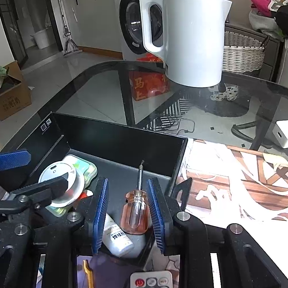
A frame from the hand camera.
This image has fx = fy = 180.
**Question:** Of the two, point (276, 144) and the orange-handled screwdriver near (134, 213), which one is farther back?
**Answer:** Point (276, 144).

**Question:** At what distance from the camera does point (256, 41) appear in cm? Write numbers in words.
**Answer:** Seventy-seven centimetres.

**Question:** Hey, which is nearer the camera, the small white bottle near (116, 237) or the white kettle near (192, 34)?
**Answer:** The small white bottle.

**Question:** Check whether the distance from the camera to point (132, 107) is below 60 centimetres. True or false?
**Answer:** True.

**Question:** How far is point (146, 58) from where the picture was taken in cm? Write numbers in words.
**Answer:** Eighty-six centimetres.

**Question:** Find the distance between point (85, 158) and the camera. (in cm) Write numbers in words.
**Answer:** Twenty-four centimetres.

